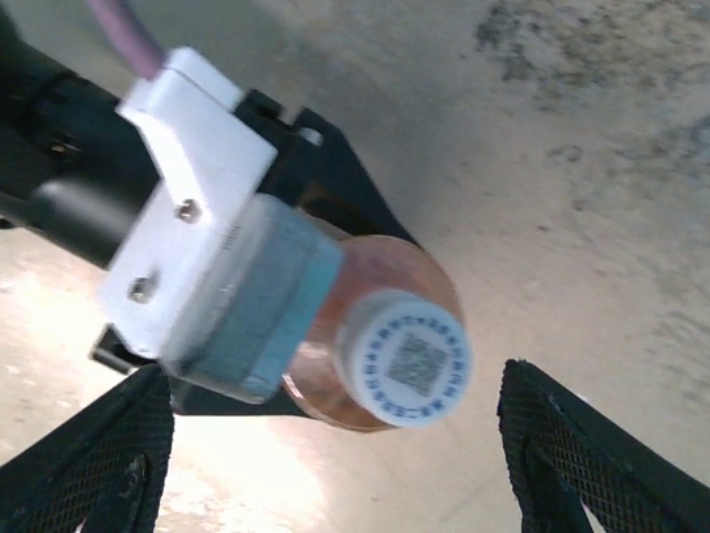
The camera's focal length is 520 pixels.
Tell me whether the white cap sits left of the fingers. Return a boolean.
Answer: false
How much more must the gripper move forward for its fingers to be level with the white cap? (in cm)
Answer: approximately 1.2 centimeters
